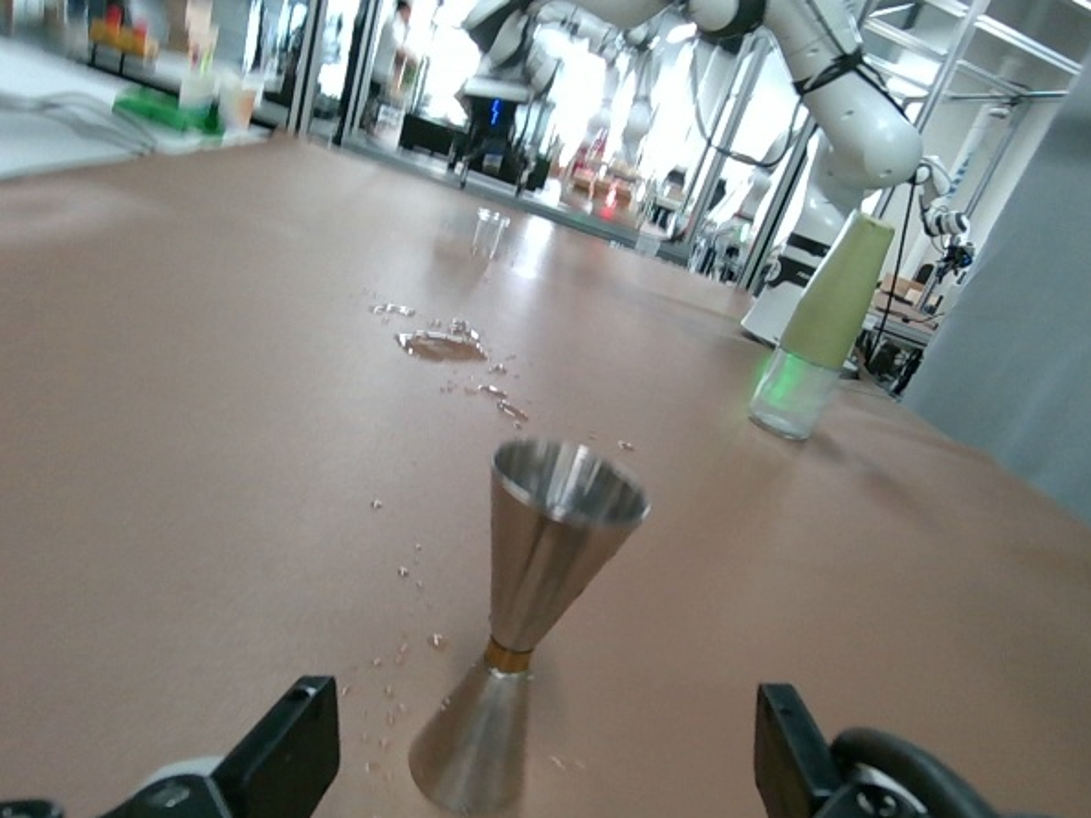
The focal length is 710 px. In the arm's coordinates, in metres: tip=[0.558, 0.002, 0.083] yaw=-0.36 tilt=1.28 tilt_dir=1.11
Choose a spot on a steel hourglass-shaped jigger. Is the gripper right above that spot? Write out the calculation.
Steel hourglass-shaped jigger: at (521, 615)
Where the gripper would land: below the picture
Offset right in the picture ~ -0.009 m
Offset up in the picture ~ 0.046 m
Picture right, in the arm's axes = (cos(yaw), sin(yaw)) = (cos(-0.36), sin(-0.36)) = (0.936, -0.352)
Picture up, in the arm's axes = (-sin(yaw), cos(yaw)) = (0.352, 0.936)
Move = offset right * picture right + offset up * picture up = -0.009 * (0.936, -0.352) + 0.046 * (0.352, 0.936) = (0.008, 0.046) m
Target = tip + move = (0.558, 0.002) + (0.008, 0.046) = (0.566, 0.048) m
Distance to move = sqrt(0.008**2 + 0.046**2) = 0.047 m
Lined up (within 0.02 m)? 0.047 >= 0.02, so no
